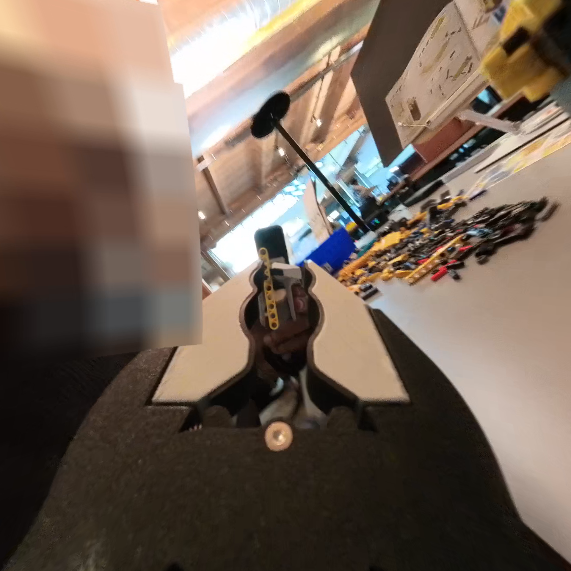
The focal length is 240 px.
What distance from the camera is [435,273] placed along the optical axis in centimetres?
22.9

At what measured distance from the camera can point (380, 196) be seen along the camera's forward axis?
3753mm

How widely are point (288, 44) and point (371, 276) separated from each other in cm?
343.0

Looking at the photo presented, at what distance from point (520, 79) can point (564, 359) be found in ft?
0.43

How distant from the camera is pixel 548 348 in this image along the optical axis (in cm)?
10.3

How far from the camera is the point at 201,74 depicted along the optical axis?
6.916 feet

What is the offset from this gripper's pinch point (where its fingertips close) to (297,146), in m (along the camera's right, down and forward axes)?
(0.097, -1.105, 1.776)

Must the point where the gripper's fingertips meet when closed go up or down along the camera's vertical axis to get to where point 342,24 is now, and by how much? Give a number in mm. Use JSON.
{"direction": "up", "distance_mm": 3068}

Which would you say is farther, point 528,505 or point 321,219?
point 321,219

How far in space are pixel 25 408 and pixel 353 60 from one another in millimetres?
6402

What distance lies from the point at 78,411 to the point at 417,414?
274mm

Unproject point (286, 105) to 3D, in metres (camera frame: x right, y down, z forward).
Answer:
(0.006, -1.450, 1.932)

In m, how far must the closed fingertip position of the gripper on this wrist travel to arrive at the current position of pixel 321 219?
1.54

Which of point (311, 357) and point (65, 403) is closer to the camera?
point (311, 357)

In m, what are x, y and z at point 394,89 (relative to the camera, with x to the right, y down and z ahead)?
(0.244, -0.440, 0.537)

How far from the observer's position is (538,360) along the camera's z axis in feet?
0.33

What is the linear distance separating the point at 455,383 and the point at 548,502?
0.184ft

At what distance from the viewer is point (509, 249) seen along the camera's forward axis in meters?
0.18

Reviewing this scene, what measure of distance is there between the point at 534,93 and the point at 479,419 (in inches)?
6.13

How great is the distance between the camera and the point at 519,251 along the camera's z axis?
0.567 feet

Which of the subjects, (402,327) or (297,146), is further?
(297,146)

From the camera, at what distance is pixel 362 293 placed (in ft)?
1.20

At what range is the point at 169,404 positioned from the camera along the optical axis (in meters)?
0.06

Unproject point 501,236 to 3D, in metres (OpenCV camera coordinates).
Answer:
(0.178, -0.040, 0.197)

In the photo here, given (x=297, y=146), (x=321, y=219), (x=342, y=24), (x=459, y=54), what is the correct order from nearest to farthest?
(x=459, y=54), (x=321, y=219), (x=297, y=146), (x=342, y=24)

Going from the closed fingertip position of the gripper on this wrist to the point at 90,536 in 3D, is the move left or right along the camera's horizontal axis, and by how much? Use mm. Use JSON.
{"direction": "left", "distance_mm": 32}

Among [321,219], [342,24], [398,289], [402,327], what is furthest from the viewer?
[342,24]
